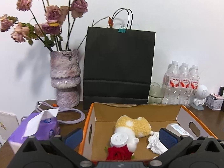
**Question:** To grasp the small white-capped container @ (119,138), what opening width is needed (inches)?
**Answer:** 1.6 inches

